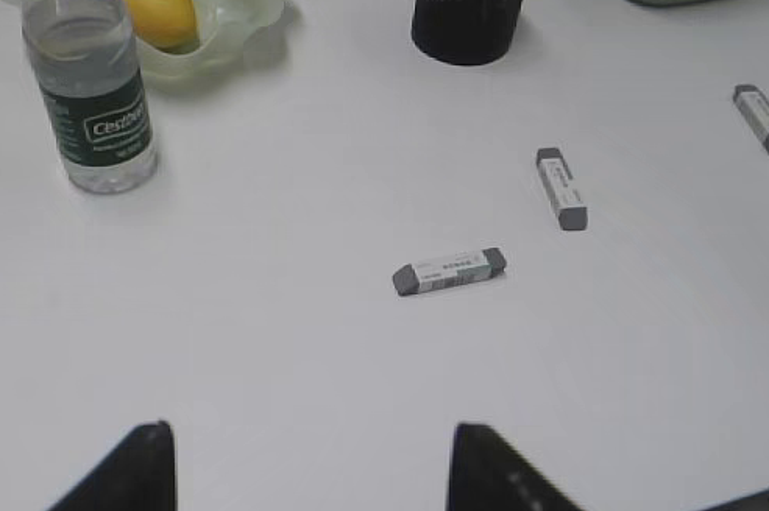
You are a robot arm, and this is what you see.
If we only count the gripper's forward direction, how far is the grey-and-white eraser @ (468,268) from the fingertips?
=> 30.9 cm.
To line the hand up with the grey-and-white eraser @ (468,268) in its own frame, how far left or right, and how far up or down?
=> 9.5 cm to the right, 8.2 cm down.
